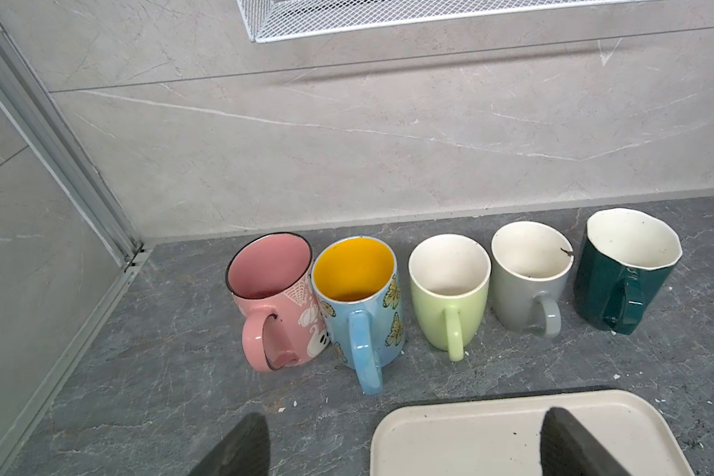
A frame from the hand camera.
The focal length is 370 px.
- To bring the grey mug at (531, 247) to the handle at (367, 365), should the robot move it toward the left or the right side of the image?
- left
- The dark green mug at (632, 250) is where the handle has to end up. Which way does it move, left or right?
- right
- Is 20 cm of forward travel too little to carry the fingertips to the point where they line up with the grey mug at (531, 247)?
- yes
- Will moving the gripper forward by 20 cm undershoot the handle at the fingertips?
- no
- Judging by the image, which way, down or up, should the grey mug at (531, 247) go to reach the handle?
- down
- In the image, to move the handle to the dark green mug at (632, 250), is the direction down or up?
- up
